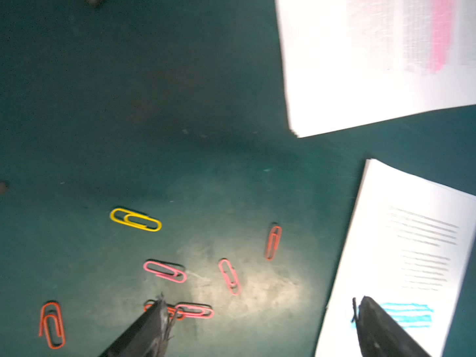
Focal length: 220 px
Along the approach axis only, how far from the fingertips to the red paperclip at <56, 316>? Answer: roughly 21 mm
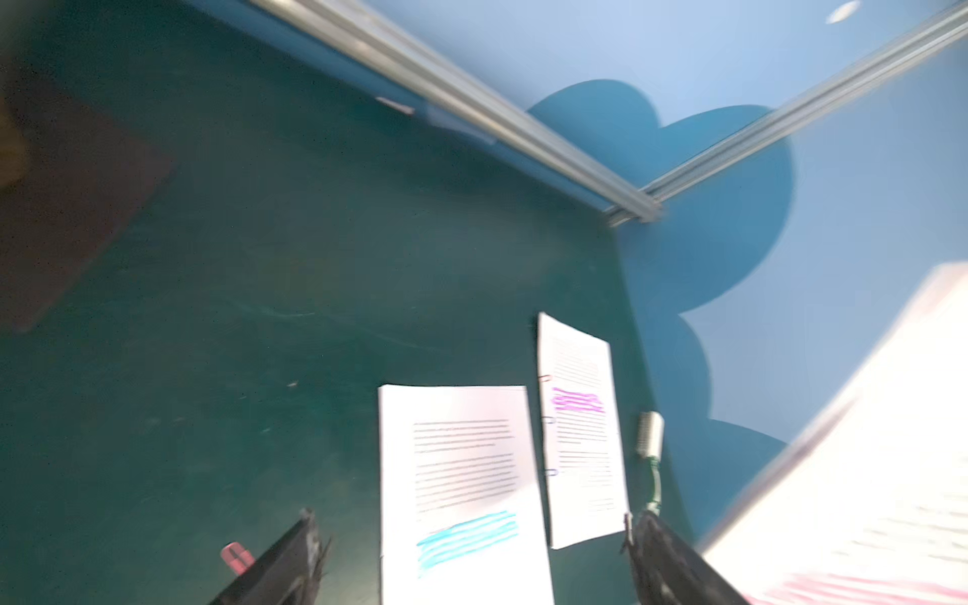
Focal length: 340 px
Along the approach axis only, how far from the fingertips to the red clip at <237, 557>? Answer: roughly 76 mm
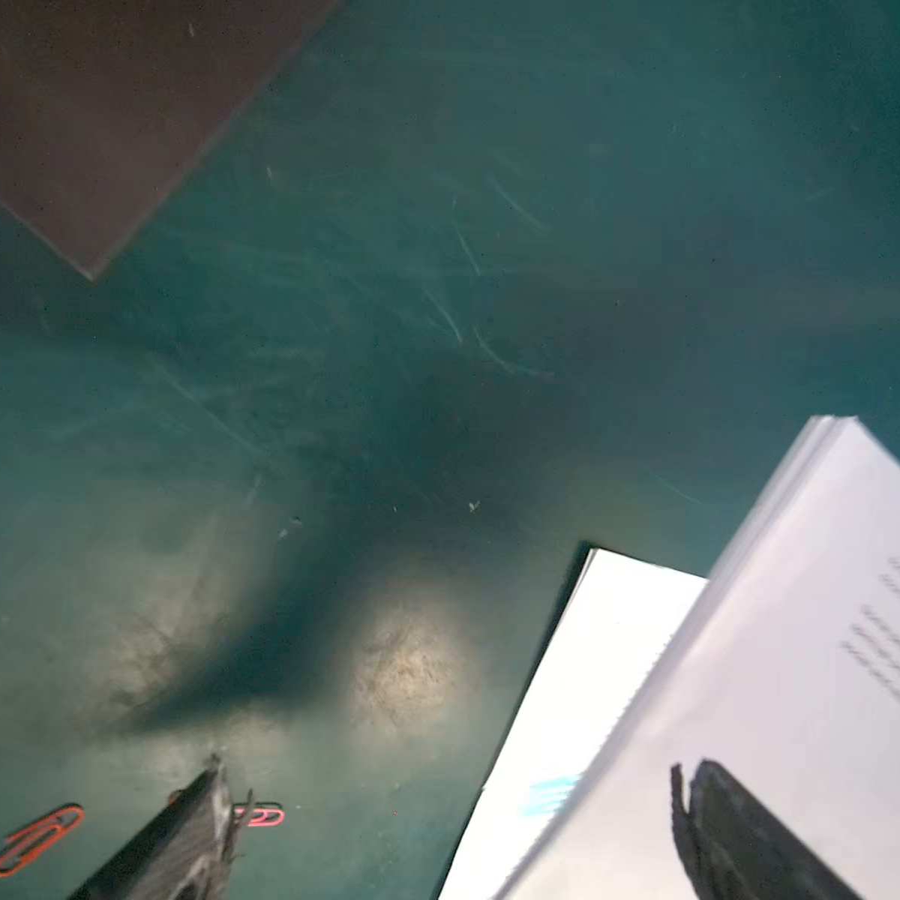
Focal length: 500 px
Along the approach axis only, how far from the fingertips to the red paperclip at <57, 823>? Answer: roughly 41 mm
